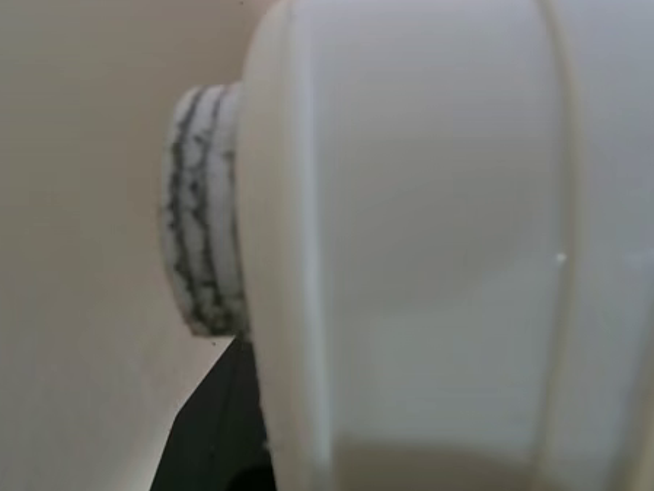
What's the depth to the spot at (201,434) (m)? 0.067m
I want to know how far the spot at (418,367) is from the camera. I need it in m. 0.055m
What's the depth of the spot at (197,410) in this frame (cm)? 7.0cm
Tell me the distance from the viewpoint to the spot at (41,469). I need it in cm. 8.2cm
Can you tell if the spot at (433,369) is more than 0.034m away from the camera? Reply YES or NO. YES
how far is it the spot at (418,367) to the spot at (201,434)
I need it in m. 0.028m
